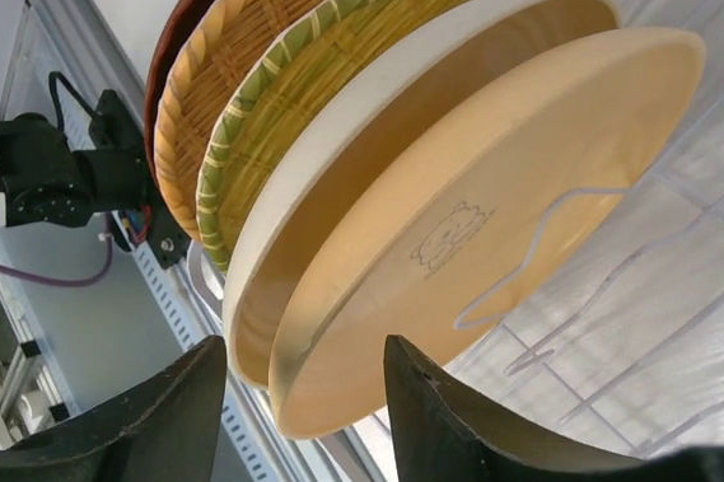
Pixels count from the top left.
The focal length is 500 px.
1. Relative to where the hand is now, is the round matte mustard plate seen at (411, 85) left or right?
right
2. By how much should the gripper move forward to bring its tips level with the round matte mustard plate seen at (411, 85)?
~0.042 m
